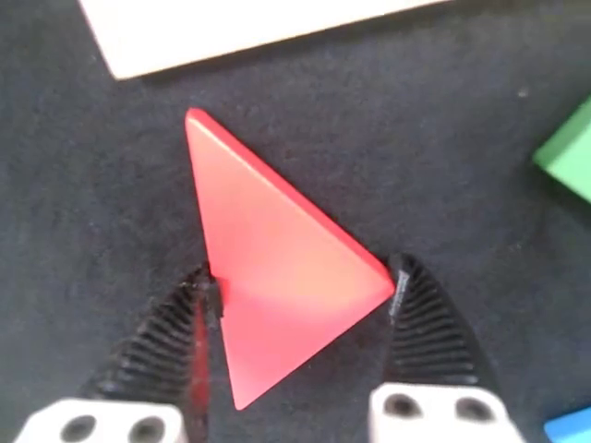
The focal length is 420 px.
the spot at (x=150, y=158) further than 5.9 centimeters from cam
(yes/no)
yes

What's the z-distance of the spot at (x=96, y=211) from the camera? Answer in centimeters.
That's 12 centimeters.

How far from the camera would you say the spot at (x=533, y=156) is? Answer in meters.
The depth is 0.11 meters.

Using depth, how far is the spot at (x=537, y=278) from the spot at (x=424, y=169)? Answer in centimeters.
That's roughly 5 centimeters.

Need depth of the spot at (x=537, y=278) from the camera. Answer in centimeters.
12 centimeters.

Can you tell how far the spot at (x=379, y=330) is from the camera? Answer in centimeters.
Estimated at 14 centimeters.

